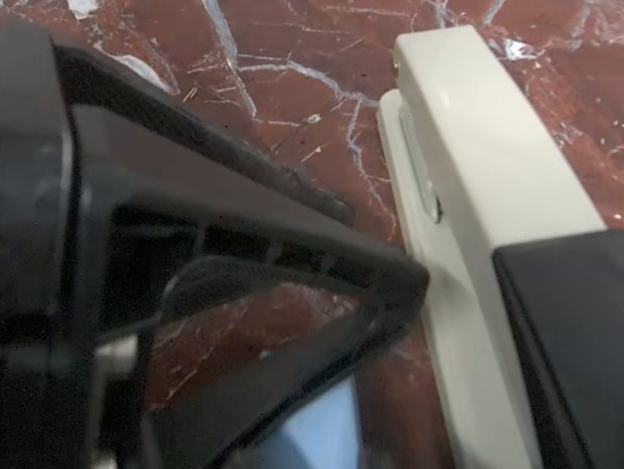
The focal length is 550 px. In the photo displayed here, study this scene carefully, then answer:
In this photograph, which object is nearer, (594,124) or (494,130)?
(494,130)

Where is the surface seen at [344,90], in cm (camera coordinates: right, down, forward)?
(1.1, -4.9, 19.2)

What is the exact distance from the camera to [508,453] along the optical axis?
13.3cm

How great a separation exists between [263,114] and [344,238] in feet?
0.34

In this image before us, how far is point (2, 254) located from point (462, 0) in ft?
0.66

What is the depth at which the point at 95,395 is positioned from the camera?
0.230ft

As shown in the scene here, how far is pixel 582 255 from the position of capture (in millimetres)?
98

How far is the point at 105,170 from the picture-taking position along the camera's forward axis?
0.194ft

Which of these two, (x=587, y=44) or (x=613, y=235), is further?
(x=587, y=44)

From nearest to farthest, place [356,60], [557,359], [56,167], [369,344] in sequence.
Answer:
[56,167]
[557,359]
[369,344]
[356,60]

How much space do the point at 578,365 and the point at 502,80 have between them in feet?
0.25

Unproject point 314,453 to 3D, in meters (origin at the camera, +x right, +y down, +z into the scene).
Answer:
(0.000, 0.035, 0.101)

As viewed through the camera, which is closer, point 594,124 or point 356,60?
point 594,124

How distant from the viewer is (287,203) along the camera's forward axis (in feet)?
0.30

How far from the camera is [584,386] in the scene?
83 millimetres

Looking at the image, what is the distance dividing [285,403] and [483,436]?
5.6 centimetres

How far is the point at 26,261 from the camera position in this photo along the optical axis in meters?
0.06

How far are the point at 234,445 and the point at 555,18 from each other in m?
0.19

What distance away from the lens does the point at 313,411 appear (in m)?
0.11

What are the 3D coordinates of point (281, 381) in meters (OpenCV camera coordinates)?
(-0.006, 0.025, 0.106)

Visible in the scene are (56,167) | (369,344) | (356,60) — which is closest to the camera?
(56,167)

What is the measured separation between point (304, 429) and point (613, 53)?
0.558 ft

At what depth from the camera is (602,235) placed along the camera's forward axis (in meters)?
0.10
